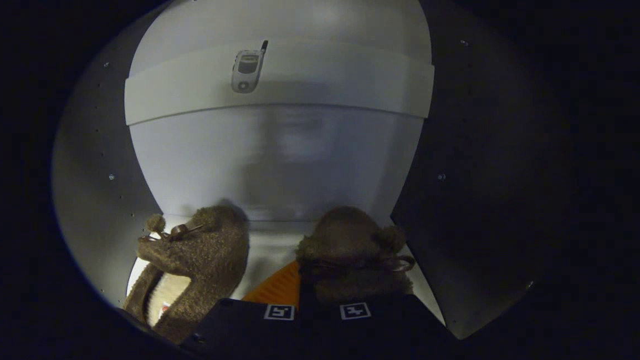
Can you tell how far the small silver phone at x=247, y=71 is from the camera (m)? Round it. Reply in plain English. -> The small silver phone at x=247, y=71 is at a depth of 0.11 metres.
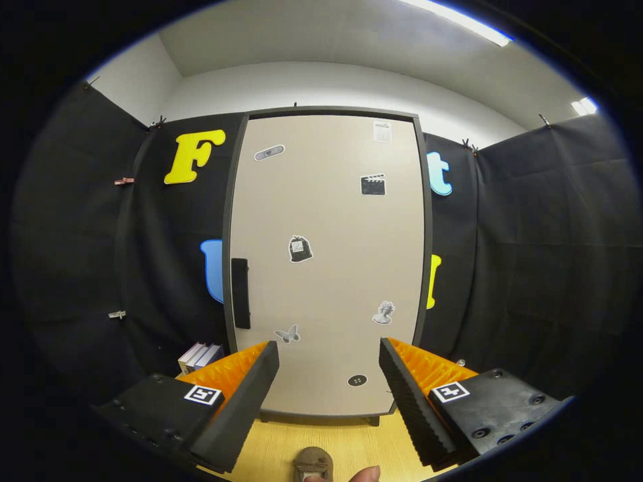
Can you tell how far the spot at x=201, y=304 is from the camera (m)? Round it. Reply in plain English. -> The spot at x=201, y=304 is at a depth of 0.82 metres.
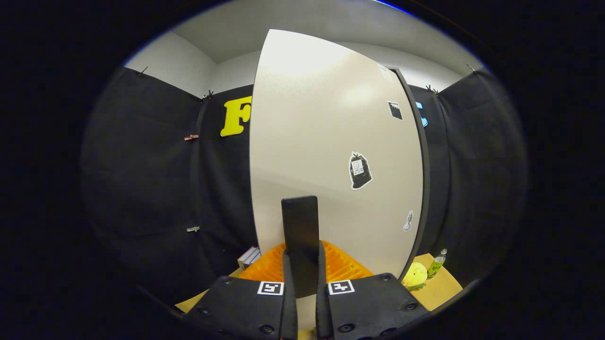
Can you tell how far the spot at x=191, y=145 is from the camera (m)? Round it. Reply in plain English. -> The spot at x=191, y=145 is at a depth of 0.85 metres.
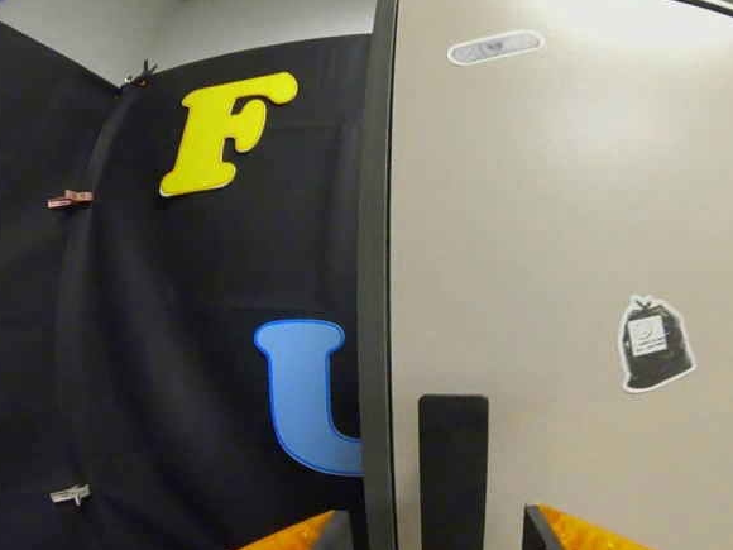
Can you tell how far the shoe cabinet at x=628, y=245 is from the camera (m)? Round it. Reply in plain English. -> The shoe cabinet at x=628, y=245 is at a depth of 0.18 metres.
